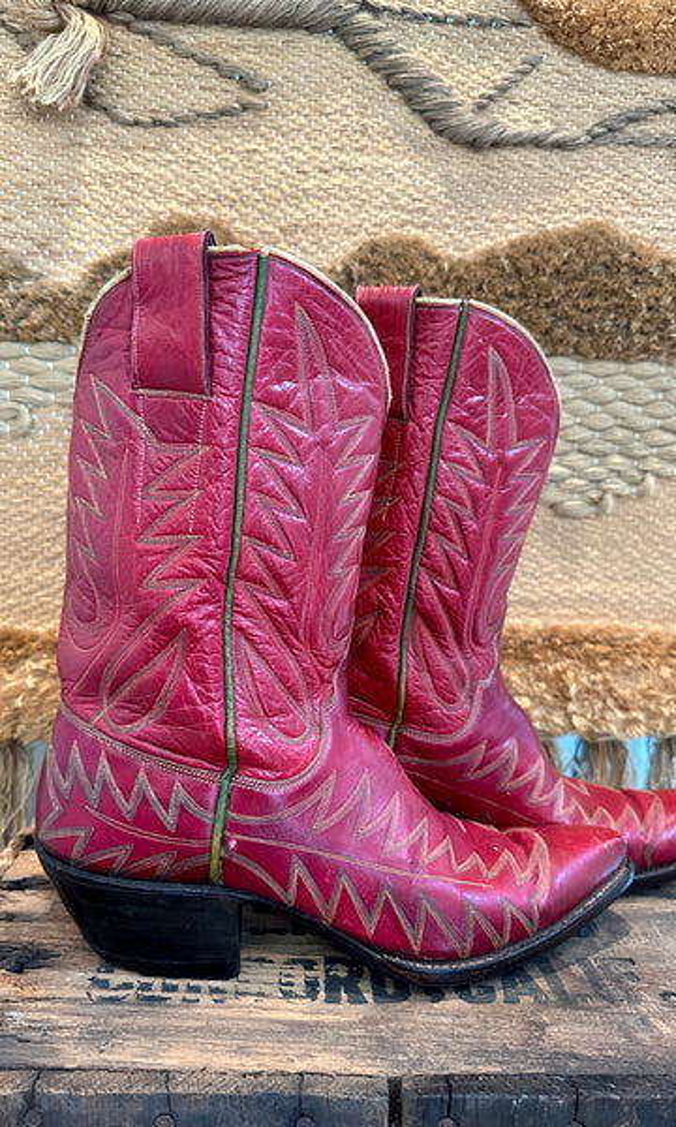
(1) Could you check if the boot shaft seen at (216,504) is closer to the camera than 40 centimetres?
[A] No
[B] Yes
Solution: A
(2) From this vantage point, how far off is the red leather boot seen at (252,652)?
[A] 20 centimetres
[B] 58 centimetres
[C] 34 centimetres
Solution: B
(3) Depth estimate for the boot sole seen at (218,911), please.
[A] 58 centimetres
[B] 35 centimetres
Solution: A
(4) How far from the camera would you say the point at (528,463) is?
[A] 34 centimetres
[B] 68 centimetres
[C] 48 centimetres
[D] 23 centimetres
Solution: B
